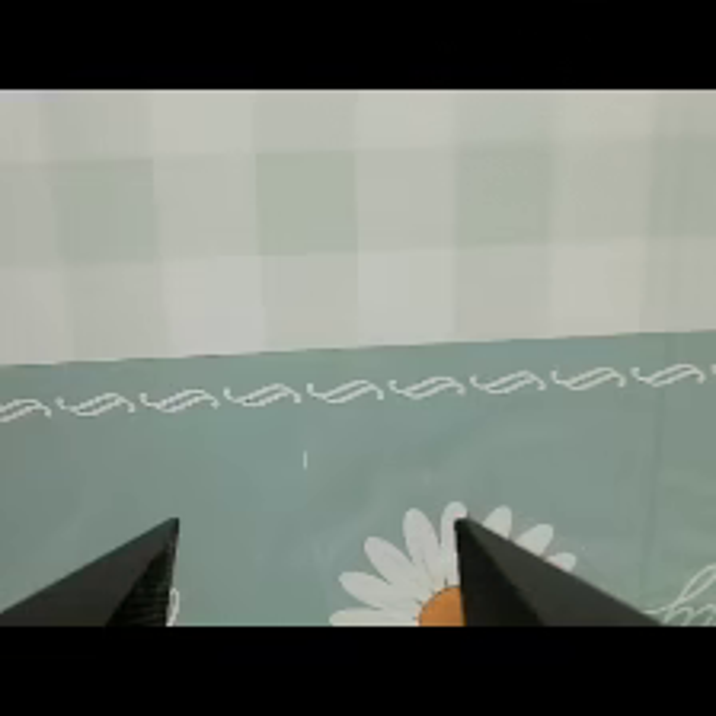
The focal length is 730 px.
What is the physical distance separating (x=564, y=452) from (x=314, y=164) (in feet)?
0.554

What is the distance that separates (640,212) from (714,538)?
15.6 centimetres

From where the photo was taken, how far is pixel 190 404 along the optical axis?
0.321m

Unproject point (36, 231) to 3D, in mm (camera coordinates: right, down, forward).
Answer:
(-111, -68, 298)

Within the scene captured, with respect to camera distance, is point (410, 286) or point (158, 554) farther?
point (410, 286)

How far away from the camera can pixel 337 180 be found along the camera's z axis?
30.0 centimetres

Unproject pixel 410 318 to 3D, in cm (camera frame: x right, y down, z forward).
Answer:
(4.3, -3.5, 31.7)

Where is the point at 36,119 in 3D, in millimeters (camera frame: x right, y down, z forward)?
(-107, -109, 287)

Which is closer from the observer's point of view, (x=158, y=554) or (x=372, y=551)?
(x=158, y=554)

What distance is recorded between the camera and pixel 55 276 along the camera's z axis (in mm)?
303

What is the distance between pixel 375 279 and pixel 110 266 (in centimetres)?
11.1

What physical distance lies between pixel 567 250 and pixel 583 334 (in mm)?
37

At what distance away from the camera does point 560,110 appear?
0.298 meters

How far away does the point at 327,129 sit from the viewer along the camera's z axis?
0.295m

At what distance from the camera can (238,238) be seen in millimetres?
304

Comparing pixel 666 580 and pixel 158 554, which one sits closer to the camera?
pixel 158 554

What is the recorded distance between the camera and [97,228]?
299mm

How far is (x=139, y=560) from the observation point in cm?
16.3

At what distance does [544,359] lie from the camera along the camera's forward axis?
0.323 meters

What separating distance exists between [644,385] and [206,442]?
19.7 cm

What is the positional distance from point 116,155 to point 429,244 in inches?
5.22
